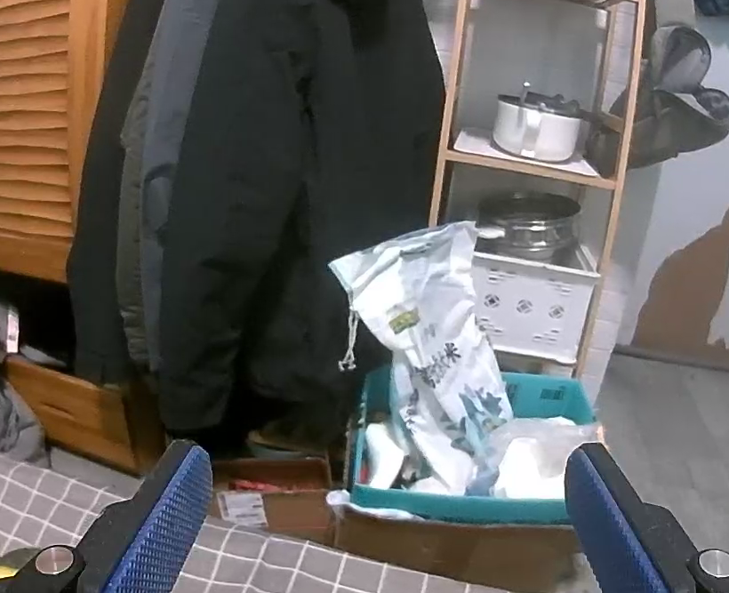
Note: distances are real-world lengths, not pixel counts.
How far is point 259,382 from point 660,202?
1332 millimetres

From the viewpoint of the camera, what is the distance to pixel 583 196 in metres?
1.045

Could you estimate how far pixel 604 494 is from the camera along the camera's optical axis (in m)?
0.089

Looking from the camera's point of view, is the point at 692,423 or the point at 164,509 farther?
the point at 692,423

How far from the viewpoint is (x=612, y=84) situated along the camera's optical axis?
958 millimetres

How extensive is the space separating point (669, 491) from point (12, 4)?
1677 mm

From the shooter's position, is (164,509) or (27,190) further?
(27,190)

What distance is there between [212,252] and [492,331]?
0.469m

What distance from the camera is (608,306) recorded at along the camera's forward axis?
117.6cm

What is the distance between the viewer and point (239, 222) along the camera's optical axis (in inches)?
25.99

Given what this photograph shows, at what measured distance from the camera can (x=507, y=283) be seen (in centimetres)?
84.2

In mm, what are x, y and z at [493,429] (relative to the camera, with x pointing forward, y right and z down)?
(712, 174, 180)

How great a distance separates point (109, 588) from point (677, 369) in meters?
1.923

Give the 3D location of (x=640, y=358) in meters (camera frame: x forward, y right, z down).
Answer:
(1.688, 0.935, 0.208)

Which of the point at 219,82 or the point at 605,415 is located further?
the point at 605,415

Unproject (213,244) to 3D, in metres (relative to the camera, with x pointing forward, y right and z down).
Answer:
(0.652, -0.184, -0.063)

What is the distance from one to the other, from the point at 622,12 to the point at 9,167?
1186 mm

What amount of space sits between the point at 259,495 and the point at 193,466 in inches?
31.67

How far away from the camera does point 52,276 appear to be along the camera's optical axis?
86.3 cm

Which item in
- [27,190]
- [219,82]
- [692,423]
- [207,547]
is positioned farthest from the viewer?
[692,423]

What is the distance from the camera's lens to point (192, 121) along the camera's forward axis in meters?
0.643

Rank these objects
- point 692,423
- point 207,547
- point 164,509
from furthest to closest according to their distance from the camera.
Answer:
1. point 692,423
2. point 207,547
3. point 164,509

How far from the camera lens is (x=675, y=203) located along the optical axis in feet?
4.872
